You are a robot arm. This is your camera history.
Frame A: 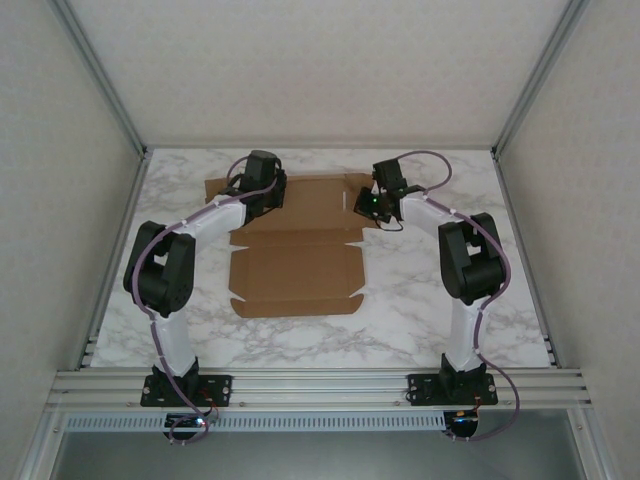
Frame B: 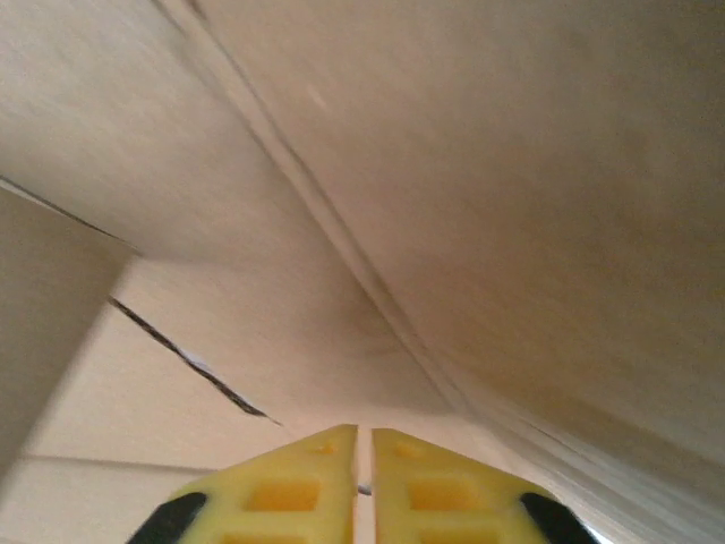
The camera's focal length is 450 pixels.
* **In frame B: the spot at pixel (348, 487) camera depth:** 66 millimeters
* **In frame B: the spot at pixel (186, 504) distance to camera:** 61 millimeters
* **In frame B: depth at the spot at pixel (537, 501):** 62 millimeters
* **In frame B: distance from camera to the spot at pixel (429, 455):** 76 millimeters
